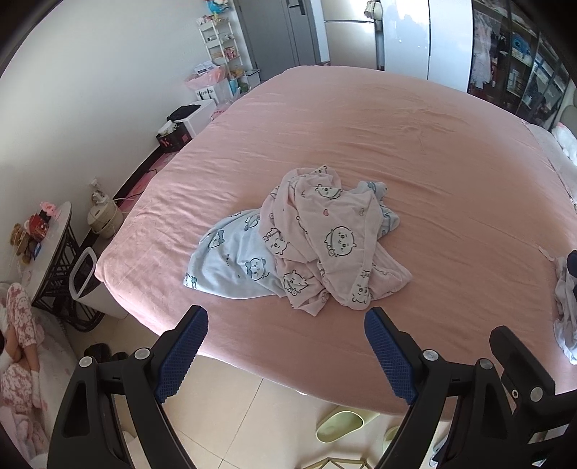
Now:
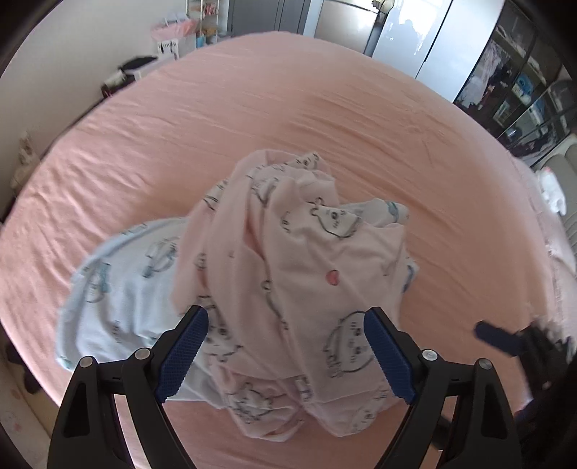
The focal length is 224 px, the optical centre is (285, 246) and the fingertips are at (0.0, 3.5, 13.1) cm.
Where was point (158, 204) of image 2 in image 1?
[243, 205]
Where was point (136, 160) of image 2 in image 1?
[223, 185]
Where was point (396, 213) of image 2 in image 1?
[374, 187]
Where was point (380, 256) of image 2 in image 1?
[353, 204]
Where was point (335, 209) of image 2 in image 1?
[327, 187]
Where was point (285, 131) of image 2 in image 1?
[312, 155]
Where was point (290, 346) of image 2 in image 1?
[310, 241]
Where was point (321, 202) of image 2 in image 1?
[320, 185]
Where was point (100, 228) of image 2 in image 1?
[208, 223]
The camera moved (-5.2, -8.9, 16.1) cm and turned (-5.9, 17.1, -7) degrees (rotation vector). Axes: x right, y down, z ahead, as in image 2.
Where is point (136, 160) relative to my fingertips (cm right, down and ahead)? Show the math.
Same point in image 1: (223, 185)
Lens distortion: too large to triangulate
Depth by eye ≈ 21.9 cm
Right of the camera ≈ -18.8 cm
Down from the camera ≈ -10.9 cm
From the fingertips = (right, down, depth) - fingertips = (-18.8, -10.9, 21.9) - (0.0, 3.5, 13.1) = (-18.8, -14.4, 8.8) cm
Would the fingertips close on that exact spot? no
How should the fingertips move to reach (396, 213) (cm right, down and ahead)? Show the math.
Same point in image 1: (374, 187)
Lens distortion: large, but it mostly cancels out here
Without the rotation = (374, 187) rotated by (5.9, -17.1, 7) degrees = (312, 174)
Parallax in x = 312 - 396 = -84 px
Pixels from centre = 312 - 285 = 27 px
Depth = (focal length * move right - pixels from centre * move ahead) / parallax = (224 * (-5.2) - 27 * 16.1) / (-84) = (-1164.8 - 434.7) / (-84) = -1599.5 / (-84) = 19.0 cm
Right of the camera ≈ 10.4 cm
Down from the camera ≈ -3.2 cm
From the fingertips = (right, down, depth) - fingertips = (10.4, -3.2, 19.0) - (0.0, 3.5, 13.1) = (10.4, -6.7, 5.9) cm
Would the fingertips close on that exact spot? no
